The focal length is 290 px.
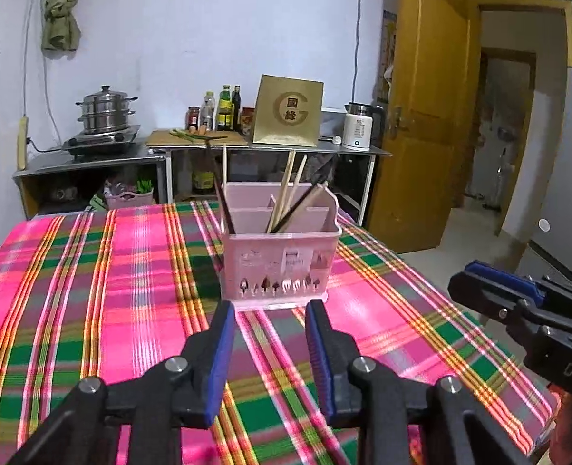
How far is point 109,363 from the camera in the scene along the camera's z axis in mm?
255

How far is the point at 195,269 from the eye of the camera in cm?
43.7

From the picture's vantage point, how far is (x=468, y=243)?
7.467 ft

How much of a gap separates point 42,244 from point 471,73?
7.717ft

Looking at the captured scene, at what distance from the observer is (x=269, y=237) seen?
32.9 centimetres

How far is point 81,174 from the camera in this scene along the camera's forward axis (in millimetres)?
1138

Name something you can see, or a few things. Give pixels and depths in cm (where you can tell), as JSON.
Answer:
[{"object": "gold box", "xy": [289, 115], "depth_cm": 121.0}, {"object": "kettle", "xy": [360, 131], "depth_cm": 134.1}, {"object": "table stand metal shelves", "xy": [197, 153]}, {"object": "pink plaid tablecloth", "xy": [105, 286], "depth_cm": 36.2}, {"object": "pink utensil holder", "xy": [280, 262], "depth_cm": 35.4}, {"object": "steamer pot", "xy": [105, 112], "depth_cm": 103.7}]

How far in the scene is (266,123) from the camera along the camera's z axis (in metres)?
1.216

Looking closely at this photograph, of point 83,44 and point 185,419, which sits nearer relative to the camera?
point 185,419

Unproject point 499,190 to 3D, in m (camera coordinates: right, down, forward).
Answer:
(3.048, -0.583, 3.309)

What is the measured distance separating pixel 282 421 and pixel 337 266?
29.3 cm

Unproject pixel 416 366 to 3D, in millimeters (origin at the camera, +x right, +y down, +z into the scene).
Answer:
(160, 162, 304)

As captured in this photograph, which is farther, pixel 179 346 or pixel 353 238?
pixel 353 238

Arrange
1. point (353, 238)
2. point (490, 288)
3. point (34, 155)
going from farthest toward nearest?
point (34, 155), point (353, 238), point (490, 288)

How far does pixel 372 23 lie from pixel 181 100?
1.319 metres

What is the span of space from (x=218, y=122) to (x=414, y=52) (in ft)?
3.908

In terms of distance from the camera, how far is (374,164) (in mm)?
1599

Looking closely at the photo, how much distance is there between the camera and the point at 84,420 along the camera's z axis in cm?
4.8
